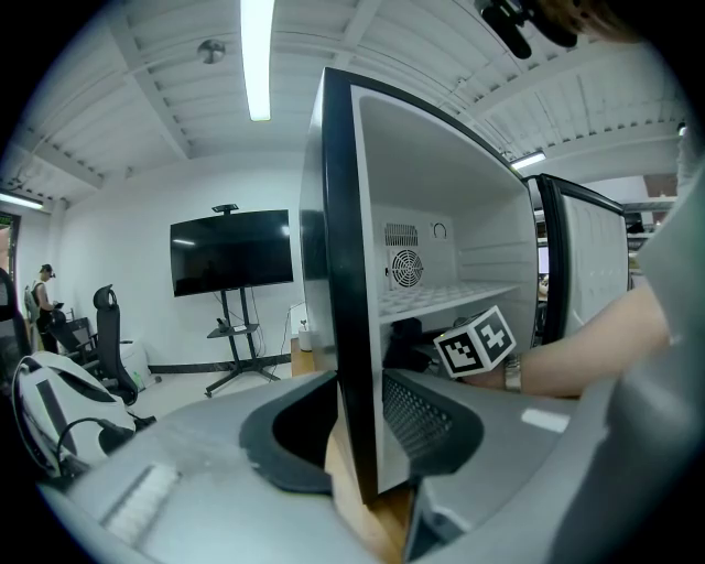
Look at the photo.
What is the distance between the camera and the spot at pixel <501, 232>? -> 0.29m
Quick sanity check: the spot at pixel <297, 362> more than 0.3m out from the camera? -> Yes
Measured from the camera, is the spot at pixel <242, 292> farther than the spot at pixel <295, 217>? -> No
